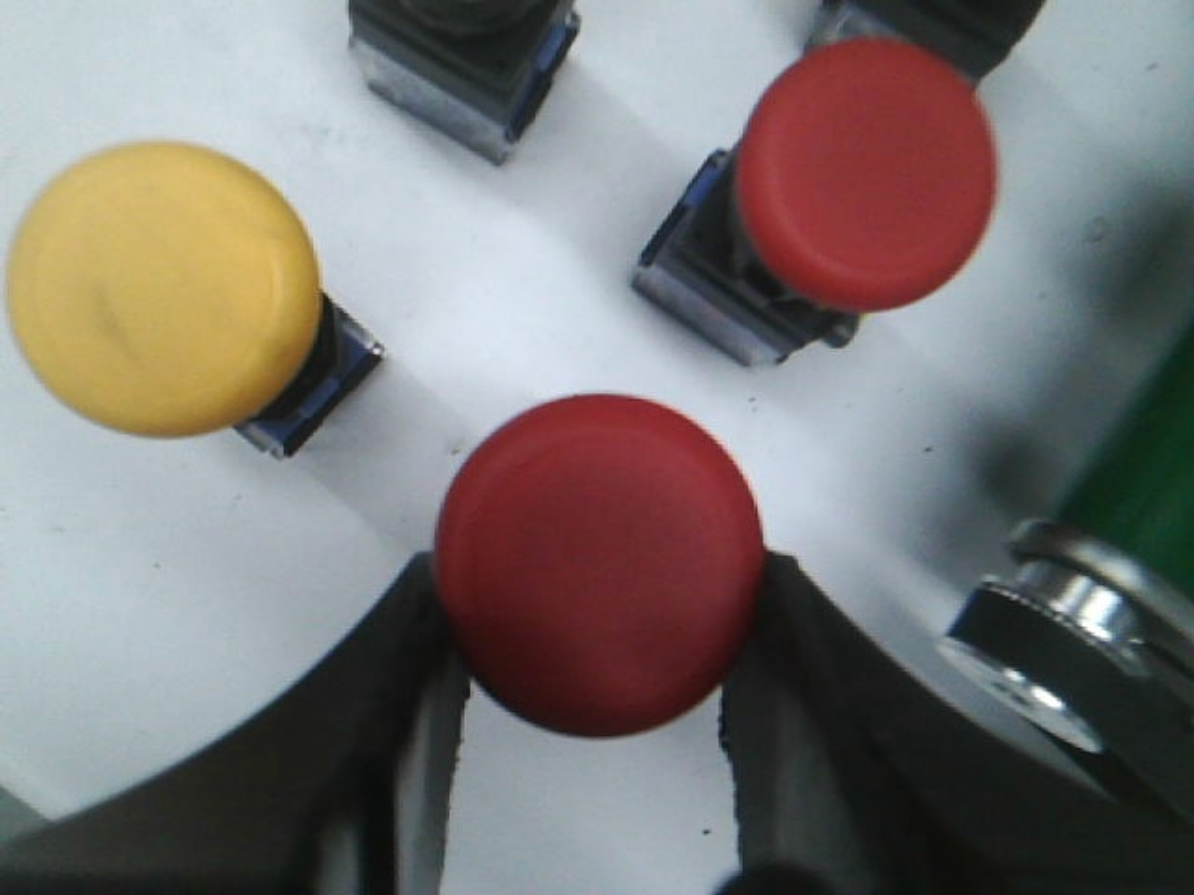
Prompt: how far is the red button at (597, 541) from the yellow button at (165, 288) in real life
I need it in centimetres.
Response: Just about 6.4 centimetres.

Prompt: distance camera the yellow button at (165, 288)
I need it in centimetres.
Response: Maybe 11.7 centimetres.

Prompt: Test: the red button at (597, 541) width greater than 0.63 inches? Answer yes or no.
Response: yes

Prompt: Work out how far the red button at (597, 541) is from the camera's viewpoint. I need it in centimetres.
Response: Roughly 11.0 centimetres.

